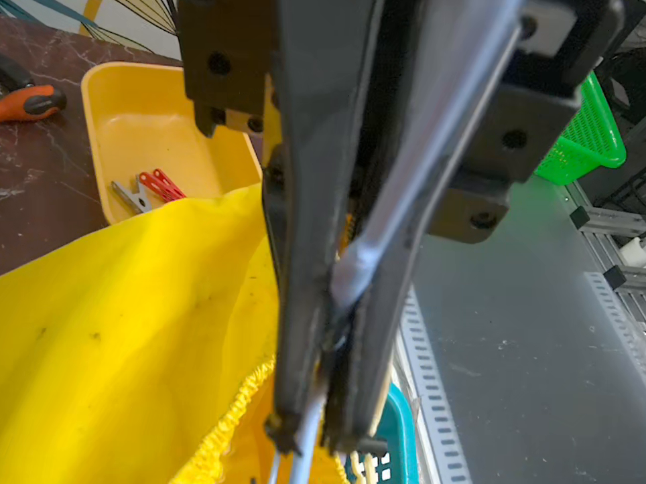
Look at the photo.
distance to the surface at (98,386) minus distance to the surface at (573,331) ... -447 millimetres
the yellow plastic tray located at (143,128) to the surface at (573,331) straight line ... 626 millimetres
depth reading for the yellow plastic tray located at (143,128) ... 548 millimetres
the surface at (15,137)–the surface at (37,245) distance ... 137 millimetres
